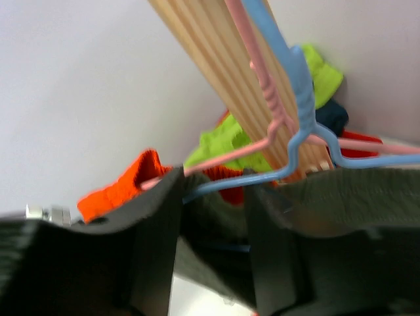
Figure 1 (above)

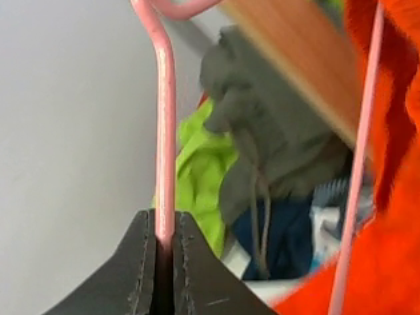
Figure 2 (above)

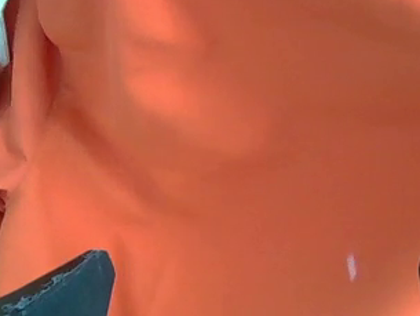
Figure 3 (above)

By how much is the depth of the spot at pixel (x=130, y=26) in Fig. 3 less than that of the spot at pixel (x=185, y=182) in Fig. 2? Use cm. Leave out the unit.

53.0

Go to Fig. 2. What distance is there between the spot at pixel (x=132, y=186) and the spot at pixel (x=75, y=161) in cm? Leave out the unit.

12.3

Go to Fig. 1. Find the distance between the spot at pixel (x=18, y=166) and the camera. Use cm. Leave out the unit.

54.5

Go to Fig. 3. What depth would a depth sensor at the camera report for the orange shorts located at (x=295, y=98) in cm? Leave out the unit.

21.5

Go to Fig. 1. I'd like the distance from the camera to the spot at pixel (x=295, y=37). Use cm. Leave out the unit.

51.1

